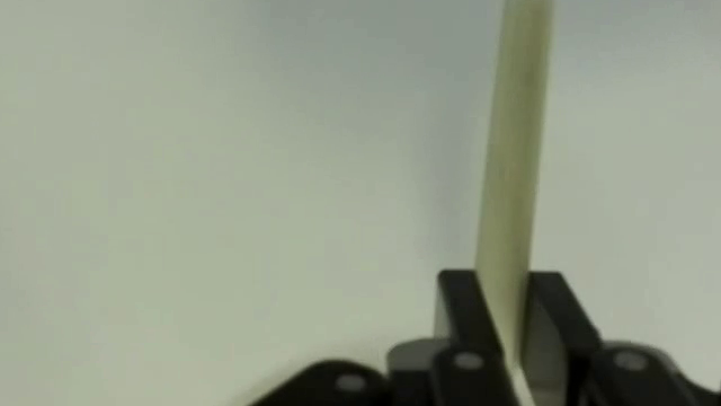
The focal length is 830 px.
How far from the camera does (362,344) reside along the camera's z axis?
30.6 cm

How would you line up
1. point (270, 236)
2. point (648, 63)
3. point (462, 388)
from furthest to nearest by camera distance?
point (270, 236), point (648, 63), point (462, 388)

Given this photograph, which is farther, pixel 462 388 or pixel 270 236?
pixel 270 236

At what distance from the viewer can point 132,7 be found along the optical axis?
28.0cm

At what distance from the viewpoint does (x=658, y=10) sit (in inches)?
10.49

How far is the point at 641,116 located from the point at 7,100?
21.7cm

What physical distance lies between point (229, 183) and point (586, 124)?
12.4cm

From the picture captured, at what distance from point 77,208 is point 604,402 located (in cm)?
22.9

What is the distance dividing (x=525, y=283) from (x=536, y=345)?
16mm

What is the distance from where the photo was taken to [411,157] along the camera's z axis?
28.5cm

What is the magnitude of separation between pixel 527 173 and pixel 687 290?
0.477ft

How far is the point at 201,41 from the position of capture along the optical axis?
0.281 meters

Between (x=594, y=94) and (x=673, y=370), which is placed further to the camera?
(x=594, y=94)

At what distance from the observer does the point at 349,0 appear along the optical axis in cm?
27.3

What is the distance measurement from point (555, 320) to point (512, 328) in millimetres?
23

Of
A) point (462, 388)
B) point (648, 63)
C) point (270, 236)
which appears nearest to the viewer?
point (462, 388)

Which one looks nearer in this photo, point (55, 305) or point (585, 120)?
point (585, 120)

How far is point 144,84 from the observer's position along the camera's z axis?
0.937 ft

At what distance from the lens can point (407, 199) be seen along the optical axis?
0.949ft

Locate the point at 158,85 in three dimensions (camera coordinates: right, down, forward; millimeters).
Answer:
(-70, -40, 286)

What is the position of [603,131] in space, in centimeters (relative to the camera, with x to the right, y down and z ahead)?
(8.1, -2.4, 27.8)

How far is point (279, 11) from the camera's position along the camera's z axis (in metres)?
0.276

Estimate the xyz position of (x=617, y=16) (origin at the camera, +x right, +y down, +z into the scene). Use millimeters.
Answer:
(82, -59, 268)
